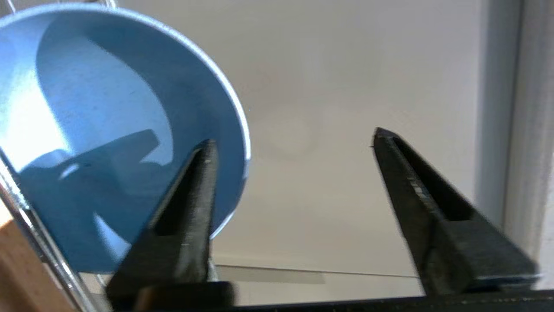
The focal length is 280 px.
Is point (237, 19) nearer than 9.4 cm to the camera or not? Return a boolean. false
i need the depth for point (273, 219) about 31.2 cm
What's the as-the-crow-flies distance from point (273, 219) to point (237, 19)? about 19.9 cm
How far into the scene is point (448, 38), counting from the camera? about 18.7 cm
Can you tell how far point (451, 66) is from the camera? about 19.4 cm
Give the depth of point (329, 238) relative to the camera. about 30.0 cm
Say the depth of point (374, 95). about 22.1 cm
